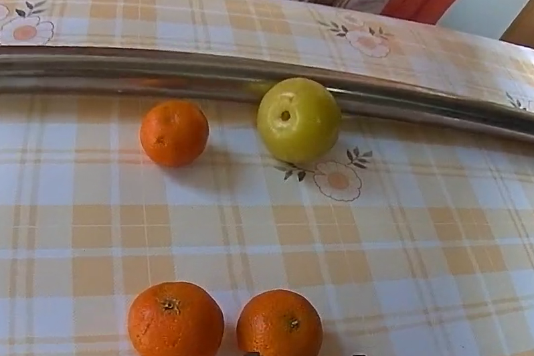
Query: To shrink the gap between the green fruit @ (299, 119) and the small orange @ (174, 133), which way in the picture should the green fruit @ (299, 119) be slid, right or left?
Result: Left
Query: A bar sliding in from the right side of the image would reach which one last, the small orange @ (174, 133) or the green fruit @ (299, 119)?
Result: The small orange
